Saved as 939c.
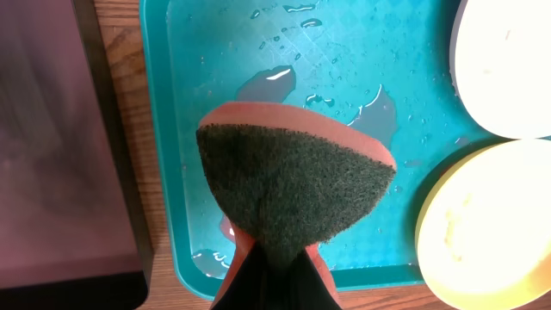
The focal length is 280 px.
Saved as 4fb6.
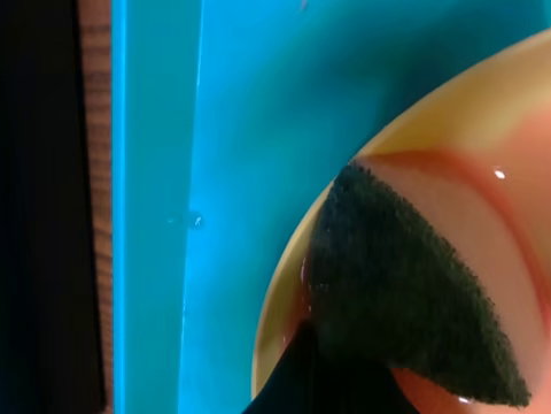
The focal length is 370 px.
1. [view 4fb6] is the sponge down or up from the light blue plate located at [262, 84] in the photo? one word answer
down
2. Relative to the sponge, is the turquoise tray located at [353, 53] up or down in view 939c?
up
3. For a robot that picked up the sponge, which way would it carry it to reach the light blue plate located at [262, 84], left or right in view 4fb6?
left
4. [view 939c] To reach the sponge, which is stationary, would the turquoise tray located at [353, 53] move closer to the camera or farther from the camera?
closer
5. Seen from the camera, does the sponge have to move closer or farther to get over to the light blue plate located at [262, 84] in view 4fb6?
farther
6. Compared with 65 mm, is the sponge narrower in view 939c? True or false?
true
